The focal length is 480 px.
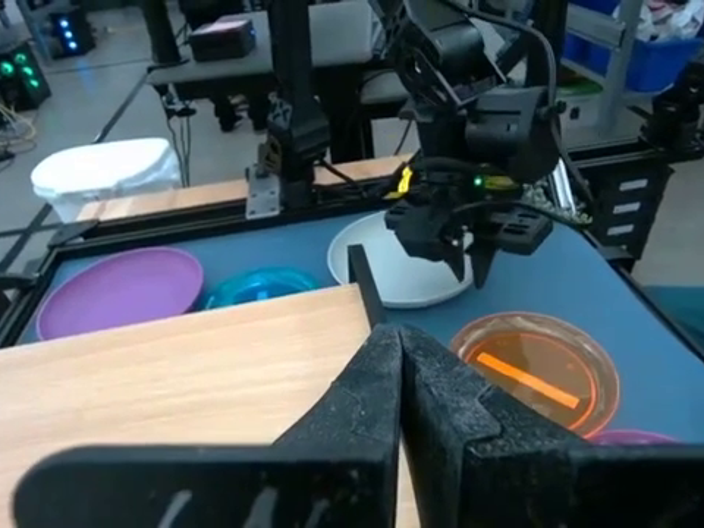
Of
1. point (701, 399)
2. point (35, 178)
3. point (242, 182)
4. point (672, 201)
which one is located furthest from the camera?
point (672, 201)

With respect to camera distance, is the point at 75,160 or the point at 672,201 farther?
the point at 672,201

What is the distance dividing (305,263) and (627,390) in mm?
392

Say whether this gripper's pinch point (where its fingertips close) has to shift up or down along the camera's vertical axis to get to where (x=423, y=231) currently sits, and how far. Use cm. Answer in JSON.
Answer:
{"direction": "up", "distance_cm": 5.1}

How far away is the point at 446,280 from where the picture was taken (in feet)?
1.868

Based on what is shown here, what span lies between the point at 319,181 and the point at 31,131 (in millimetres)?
3987

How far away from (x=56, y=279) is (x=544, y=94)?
25.56 inches

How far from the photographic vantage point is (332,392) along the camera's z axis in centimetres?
7.2

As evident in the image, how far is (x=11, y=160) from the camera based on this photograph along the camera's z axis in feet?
11.051

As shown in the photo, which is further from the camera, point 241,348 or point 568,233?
point 568,233

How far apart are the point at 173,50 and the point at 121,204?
36.5 centimetres

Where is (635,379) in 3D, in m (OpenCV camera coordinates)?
(0.262, 0.106, 0.430)

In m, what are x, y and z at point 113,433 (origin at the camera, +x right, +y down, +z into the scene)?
(-0.137, 0.097, 0.272)

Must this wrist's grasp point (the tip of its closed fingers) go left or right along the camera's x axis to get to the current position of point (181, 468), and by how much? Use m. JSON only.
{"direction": "left", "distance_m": 0.024}

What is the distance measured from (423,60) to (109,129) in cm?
380.5

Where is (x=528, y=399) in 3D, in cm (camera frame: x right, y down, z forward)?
(16.0, 12.3, 42.6)

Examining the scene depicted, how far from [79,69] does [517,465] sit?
19.921 feet

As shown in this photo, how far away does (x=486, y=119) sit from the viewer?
15.53 inches

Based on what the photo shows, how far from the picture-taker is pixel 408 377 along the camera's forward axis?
8.5cm

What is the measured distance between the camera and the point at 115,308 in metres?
0.583

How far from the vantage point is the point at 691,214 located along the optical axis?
6.924ft

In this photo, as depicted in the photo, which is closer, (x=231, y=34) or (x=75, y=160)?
(x=231, y=34)

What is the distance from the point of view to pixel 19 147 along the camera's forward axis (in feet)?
11.648

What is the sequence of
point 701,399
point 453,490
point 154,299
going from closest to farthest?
1. point 453,490
2. point 701,399
3. point 154,299

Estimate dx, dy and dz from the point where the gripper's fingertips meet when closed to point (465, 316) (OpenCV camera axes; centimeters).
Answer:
(11.3, 3.7, 41.1)

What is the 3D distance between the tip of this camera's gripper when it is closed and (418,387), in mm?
28

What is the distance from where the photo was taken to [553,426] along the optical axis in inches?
2.43
